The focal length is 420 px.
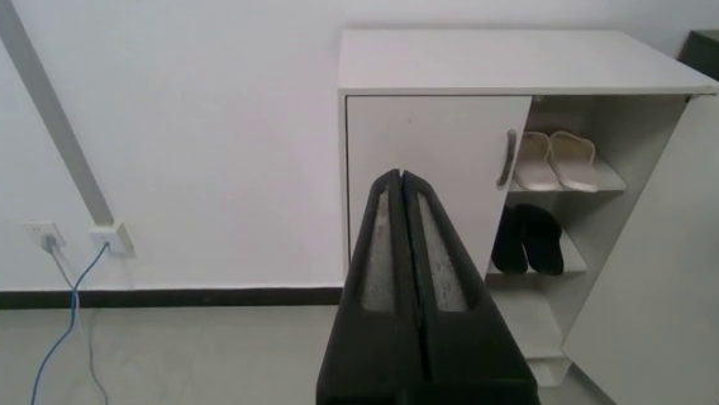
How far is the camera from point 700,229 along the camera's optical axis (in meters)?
0.54

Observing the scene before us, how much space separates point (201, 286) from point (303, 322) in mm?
270

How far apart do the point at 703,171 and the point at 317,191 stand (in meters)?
0.64

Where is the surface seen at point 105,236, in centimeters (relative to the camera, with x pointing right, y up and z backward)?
(-55.4, -7.3, -91.7)

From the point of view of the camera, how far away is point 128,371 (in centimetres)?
97.4

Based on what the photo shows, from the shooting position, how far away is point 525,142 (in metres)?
0.71

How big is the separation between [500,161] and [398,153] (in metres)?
0.14

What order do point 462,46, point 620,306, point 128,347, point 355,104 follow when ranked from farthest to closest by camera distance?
1. point 128,347
2. point 620,306
3. point 462,46
4. point 355,104

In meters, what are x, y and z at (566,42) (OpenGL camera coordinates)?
(0.312, 0.241, -0.618)

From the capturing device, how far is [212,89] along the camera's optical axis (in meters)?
0.74

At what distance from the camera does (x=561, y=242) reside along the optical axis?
32.65 inches

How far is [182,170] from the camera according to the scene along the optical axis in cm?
83.9

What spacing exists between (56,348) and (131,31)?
80.7 cm

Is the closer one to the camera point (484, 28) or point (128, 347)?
point (484, 28)

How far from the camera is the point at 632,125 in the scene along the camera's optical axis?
63.8cm

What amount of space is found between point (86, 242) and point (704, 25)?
4.256ft

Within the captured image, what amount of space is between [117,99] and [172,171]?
0.16 meters

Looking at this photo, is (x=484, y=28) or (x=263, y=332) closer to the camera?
(x=484, y=28)

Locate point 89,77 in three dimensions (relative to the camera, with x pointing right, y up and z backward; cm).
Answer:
(-46.5, 21.5, -72.3)

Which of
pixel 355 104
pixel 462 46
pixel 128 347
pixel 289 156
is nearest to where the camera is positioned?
pixel 355 104

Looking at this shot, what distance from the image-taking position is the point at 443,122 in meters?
0.50

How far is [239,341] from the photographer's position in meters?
1.02

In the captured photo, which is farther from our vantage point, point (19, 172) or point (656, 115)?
point (19, 172)
